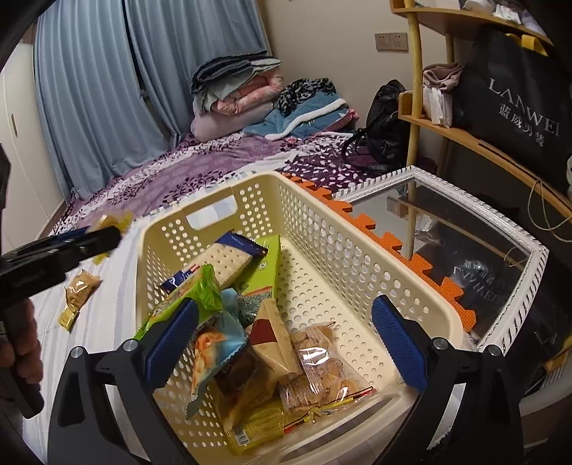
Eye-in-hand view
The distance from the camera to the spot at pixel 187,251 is 11.2 in.
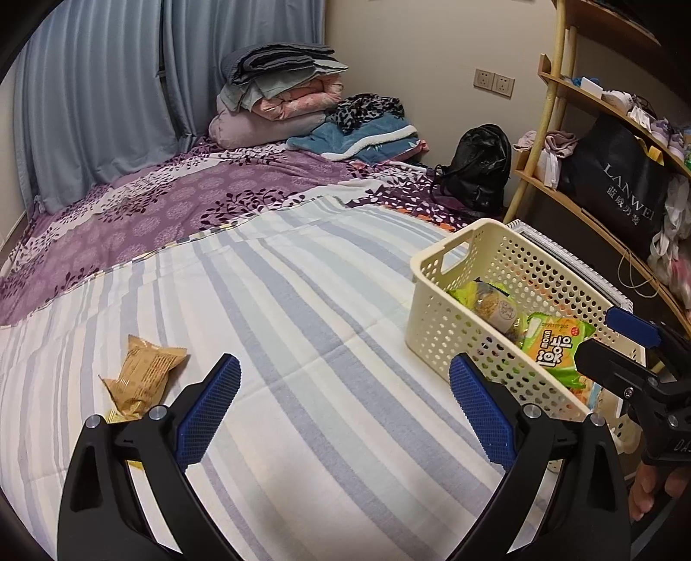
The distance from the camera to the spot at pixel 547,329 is 7.0 in.
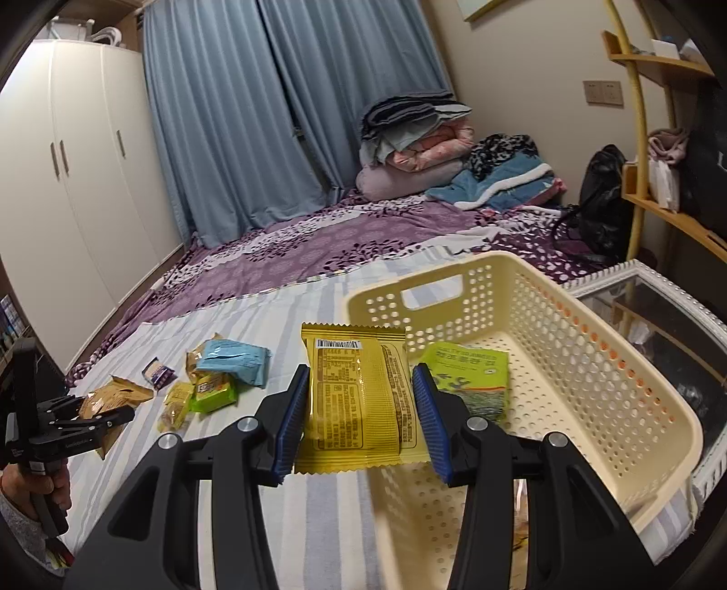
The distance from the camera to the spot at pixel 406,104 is 41.4 in.
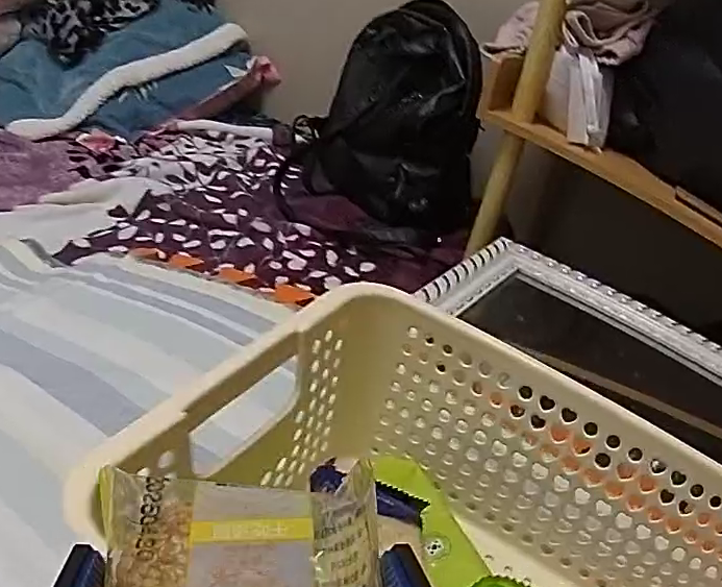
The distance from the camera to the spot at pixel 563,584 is 11.9 in.
